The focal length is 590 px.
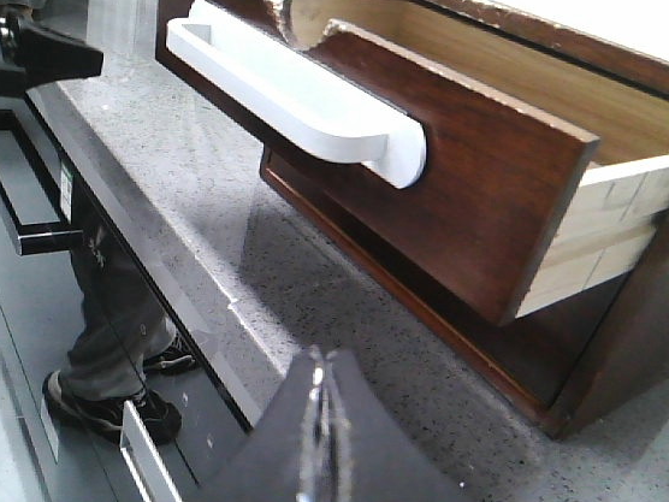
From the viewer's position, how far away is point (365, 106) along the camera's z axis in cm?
25.3

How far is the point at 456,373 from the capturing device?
379mm

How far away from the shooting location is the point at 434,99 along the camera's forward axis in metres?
0.232

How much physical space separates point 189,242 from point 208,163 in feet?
0.473

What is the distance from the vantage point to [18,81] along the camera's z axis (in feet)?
1.261

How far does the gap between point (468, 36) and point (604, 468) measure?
0.327 metres

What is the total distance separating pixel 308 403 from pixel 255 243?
36.7cm

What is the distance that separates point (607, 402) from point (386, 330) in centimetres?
13.9

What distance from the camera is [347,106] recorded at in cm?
26.0

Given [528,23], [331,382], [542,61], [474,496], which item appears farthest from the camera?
[542,61]

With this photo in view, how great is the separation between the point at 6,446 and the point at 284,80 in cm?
120.0

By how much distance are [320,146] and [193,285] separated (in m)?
0.218

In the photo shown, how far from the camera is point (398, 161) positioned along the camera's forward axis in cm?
24.6

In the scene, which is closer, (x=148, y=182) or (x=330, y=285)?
(x=330, y=285)

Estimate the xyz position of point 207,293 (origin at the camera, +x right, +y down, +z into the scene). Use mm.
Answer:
(-88, 29, 407)

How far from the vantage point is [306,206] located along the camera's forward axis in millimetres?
506

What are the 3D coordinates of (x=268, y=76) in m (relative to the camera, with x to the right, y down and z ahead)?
(-0.034, -0.091, 0.304)

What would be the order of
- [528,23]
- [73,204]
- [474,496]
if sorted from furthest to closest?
[73,204]
[528,23]
[474,496]

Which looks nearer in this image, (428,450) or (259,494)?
(259,494)

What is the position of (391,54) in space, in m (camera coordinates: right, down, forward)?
(0.024, -0.083, 0.247)

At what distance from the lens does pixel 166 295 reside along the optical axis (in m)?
0.456

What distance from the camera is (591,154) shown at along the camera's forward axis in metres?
0.197
